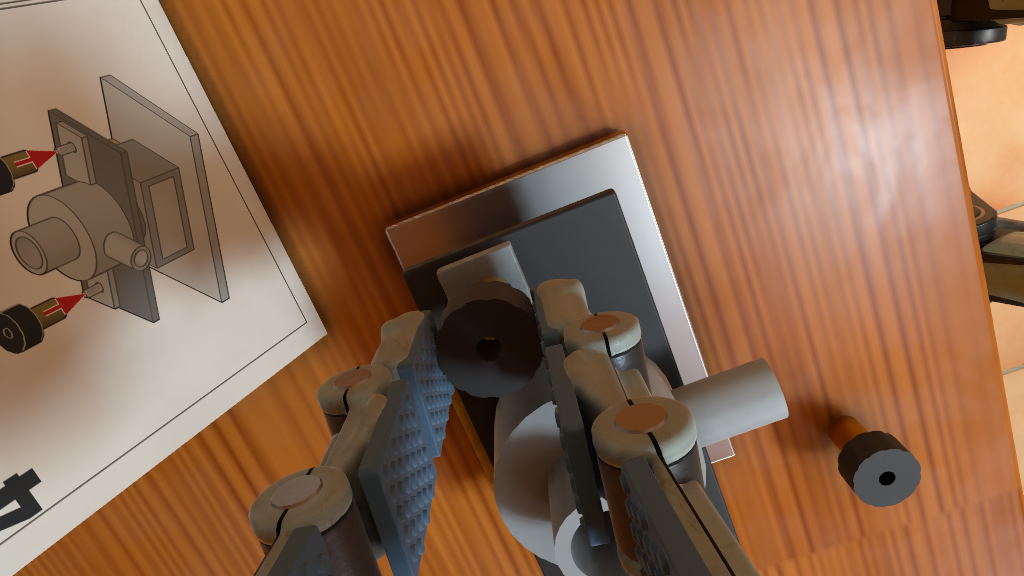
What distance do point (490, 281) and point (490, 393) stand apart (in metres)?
0.038

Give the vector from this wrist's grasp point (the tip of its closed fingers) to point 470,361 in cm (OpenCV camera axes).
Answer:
(-0.5, -0.2, 1.0)

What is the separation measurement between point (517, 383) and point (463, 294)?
27 millimetres

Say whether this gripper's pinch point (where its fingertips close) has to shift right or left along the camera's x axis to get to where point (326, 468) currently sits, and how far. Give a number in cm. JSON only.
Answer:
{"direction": "left", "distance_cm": 2.6}

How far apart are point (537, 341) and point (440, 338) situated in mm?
24

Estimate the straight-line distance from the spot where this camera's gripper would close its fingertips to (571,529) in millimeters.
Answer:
45

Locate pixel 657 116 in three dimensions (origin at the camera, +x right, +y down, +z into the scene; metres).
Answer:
(0.056, -0.066, 0.274)

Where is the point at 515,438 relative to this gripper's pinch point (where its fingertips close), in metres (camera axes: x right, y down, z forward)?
(0.006, 0.022, 0.030)

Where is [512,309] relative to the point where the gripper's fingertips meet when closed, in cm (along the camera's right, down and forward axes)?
(0.5, -1.5, 0.6)

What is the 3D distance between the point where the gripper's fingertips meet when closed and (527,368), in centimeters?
1.4

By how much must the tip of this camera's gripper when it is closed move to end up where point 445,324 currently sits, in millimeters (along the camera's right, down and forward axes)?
(-11, -11, 7)

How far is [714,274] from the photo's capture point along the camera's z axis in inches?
11.62

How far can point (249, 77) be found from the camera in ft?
0.877

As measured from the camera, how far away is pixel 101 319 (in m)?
0.222

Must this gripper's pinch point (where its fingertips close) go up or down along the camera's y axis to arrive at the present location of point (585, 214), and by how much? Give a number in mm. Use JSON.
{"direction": "up", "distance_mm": 42}

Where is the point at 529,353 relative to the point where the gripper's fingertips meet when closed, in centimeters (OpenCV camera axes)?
(0.9, -0.4, 0.9)

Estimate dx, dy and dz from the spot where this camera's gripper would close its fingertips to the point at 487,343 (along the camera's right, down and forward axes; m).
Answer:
(-0.001, -0.005, 0.021)

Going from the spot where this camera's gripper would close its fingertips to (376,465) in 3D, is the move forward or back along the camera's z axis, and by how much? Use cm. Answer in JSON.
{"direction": "back", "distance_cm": 5.2}

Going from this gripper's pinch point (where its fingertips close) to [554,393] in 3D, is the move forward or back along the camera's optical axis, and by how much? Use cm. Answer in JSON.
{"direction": "back", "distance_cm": 4.2}

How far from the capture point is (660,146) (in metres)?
0.278
